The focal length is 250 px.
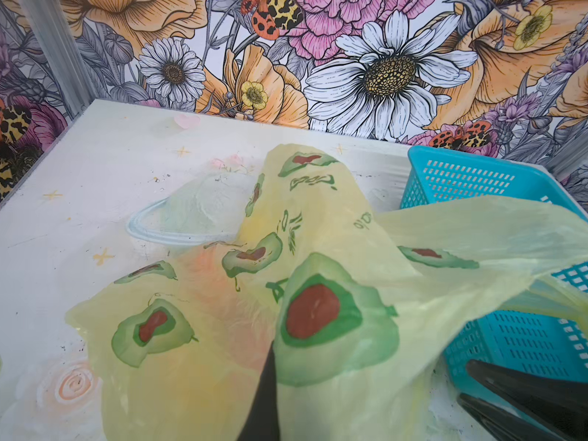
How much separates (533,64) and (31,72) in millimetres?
945

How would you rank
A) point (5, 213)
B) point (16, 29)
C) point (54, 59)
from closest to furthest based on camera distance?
point (5, 213), point (16, 29), point (54, 59)

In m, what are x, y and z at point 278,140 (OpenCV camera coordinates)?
(-0.035, -0.162, 0.528)

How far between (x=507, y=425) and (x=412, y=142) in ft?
2.017

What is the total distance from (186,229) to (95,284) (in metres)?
0.122

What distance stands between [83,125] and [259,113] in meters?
0.342

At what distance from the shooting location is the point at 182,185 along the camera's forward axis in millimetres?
409

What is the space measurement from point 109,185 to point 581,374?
722mm

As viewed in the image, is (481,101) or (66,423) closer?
(66,423)

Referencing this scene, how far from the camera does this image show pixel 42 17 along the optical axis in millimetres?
389

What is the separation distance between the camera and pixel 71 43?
17.24 inches

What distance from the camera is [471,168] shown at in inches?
17.34

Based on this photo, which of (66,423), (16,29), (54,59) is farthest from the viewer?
(54,59)

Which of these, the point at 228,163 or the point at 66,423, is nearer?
the point at 66,423

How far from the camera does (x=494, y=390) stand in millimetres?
167

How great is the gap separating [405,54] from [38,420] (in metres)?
0.711

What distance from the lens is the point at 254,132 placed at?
0.529 m

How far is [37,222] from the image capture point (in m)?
0.324

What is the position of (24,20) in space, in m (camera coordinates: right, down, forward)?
(-0.435, -0.302, 0.372)

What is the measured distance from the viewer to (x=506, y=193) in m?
0.470

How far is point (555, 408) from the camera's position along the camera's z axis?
153 mm

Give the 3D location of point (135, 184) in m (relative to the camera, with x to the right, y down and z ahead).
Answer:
(-0.257, -0.055, 0.392)

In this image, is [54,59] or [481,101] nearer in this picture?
[54,59]
